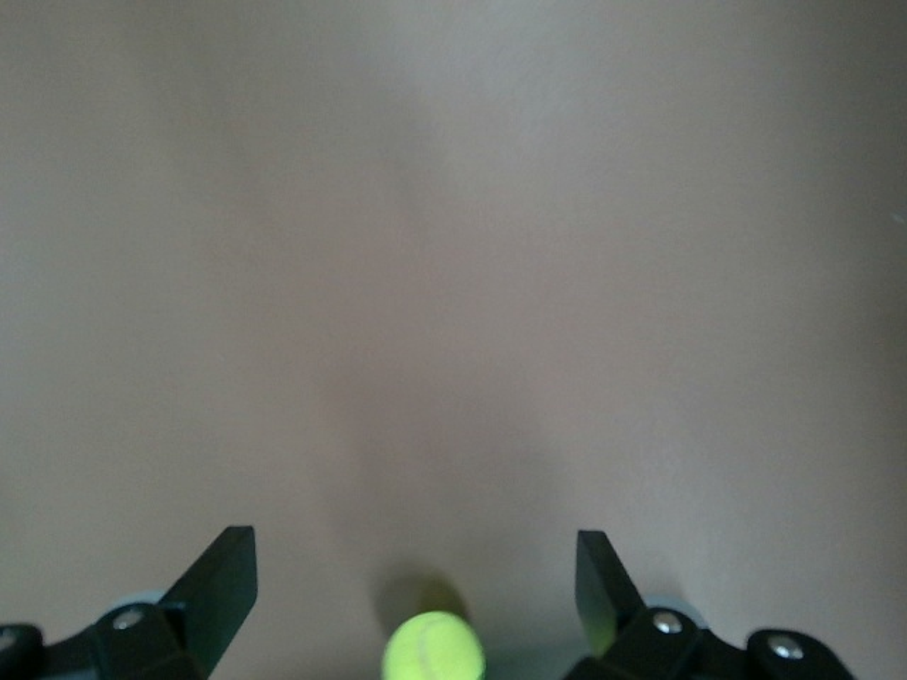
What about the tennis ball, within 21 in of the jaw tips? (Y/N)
Y

